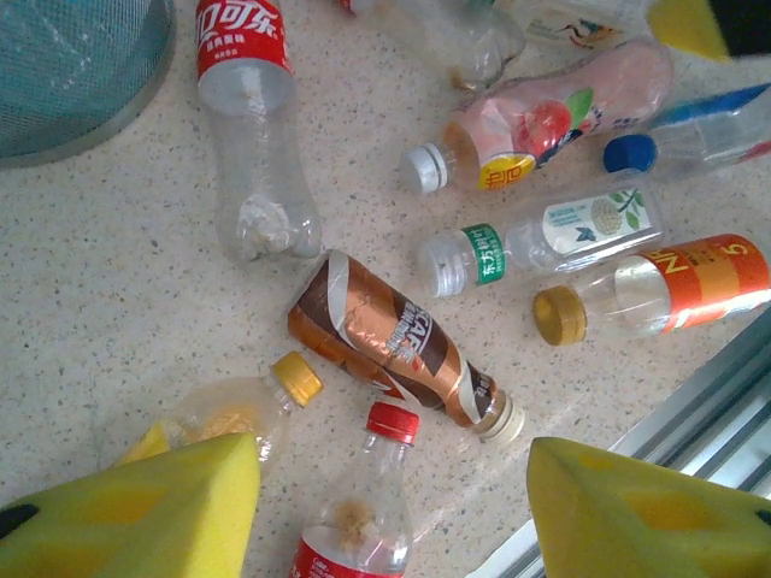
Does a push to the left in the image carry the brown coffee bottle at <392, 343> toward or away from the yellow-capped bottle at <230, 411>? toward
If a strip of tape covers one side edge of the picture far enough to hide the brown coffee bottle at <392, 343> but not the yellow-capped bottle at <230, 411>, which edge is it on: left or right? right
